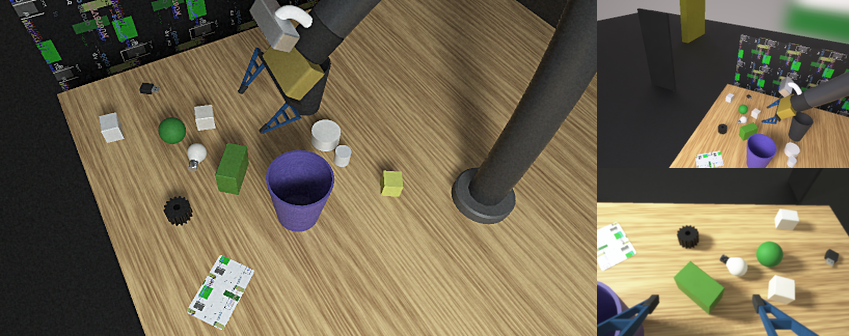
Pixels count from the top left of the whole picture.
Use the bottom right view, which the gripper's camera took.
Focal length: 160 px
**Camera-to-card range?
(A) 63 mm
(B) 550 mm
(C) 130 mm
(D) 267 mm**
(D)

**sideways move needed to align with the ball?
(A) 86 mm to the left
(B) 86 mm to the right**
(B)

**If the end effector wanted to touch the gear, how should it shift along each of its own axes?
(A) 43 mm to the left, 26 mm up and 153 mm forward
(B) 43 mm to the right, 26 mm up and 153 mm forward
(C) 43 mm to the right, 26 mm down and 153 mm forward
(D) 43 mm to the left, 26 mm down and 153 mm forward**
(A)

